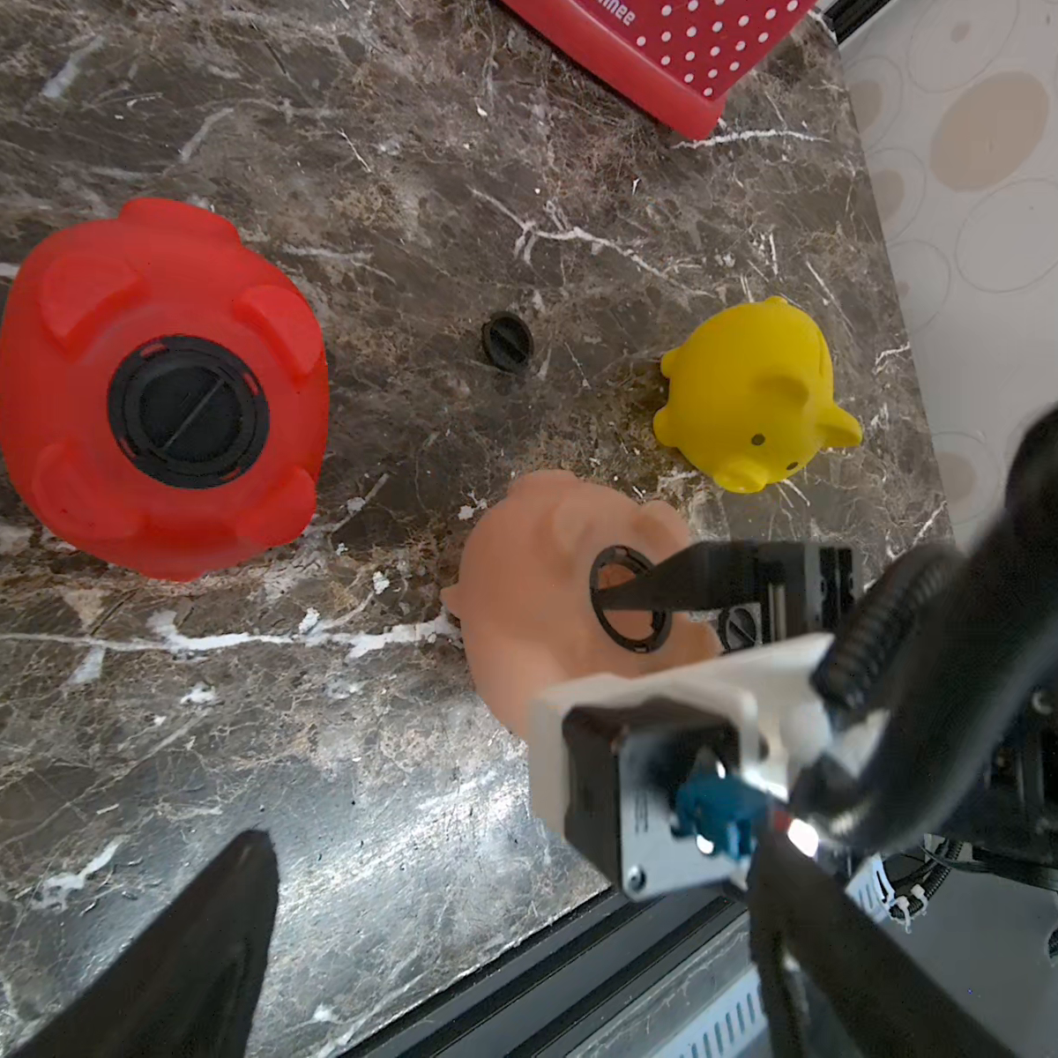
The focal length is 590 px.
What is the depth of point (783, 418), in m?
0.358
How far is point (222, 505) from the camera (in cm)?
18.9
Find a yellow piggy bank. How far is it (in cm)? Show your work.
Pixel: (750, 413)
Opposite edges: (708, 319), (782, 478)
Size in pixels = sqrt((782 - 708)^2 + (478 - 319)^2) = 175 px
Actual size: about 10.9 cm
Depth = focal length * actual size / size in pixels = 590 * 10.9 / 175 = 36.7 cm
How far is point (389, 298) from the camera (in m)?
0.333
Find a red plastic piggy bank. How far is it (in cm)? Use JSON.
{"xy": [162, 387], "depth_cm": 18.0}
